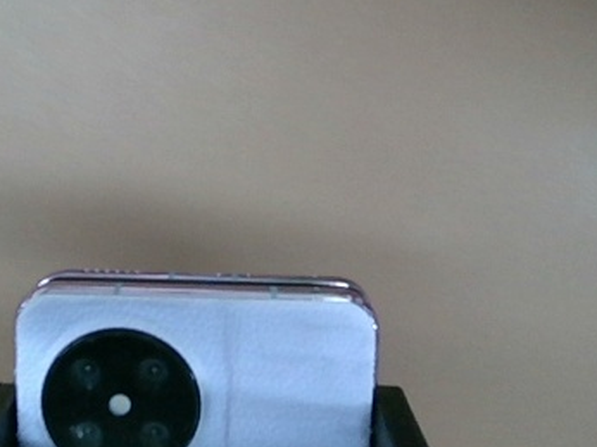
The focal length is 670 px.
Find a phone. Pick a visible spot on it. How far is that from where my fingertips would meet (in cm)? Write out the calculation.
Where the fingertips would meet: at (198, 408), depth ≈ 16.4 cm
Phone: at (194, 408), depth ≈ 13.2 cm
Forward = object depth - fingertip depth = 13.2 - 16.4 = -3.2 cm
Right of the fingertips ≈ 0.1 cm
Down from the fingertips ≈ -1.2 cm
Distance = √(forward² + right² + down²) = √((-3.2)² + 0.1² + (-1.2)²) = 3.4 cm
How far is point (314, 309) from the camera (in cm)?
13.5
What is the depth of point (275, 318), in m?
0.14
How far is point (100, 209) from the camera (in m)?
0.35
